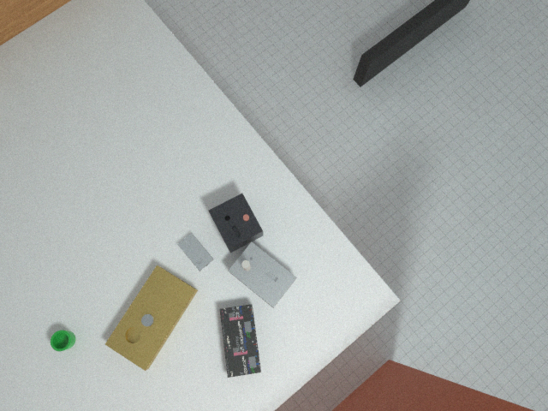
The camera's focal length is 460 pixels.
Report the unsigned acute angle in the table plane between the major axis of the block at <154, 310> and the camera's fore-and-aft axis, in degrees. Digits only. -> 28
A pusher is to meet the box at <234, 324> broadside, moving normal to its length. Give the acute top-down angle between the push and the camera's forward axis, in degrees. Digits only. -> 82
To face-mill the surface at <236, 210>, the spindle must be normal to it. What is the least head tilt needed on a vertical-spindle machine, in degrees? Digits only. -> 0
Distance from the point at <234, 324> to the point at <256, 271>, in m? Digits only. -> 0.125
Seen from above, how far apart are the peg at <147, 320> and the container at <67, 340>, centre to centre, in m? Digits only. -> 0.192
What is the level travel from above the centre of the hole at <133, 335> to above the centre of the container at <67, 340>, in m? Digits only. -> 0.156
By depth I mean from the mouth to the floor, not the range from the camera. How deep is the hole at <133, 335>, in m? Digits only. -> 0.014
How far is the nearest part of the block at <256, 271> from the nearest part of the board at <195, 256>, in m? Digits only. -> 0.047
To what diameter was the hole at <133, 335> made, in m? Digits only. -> 0.034
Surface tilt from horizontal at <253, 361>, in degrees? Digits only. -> 0
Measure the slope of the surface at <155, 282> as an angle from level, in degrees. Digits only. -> 0
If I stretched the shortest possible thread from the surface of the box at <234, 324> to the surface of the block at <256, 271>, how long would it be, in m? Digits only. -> 0.023
